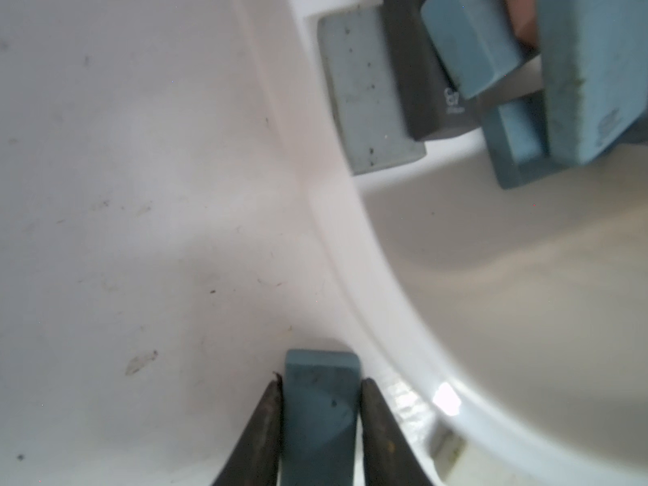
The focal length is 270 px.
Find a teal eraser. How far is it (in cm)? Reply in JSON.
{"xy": [322, 377], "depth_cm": 8.7}
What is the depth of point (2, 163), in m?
0.090
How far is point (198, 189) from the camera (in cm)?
9.2
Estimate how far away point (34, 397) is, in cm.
9.4
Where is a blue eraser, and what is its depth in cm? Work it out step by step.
Position in the image: (479, 49)
Opposite edges: (438, 53), (509, 22)
Apparent size = √((509 - 438)² + (53 - 22)²) = 77 px
Physical size ≈ 1.9 cm
Distance = focal length · physical size / apparent size = 270 · 1.9 / 77 = 6.7 cm
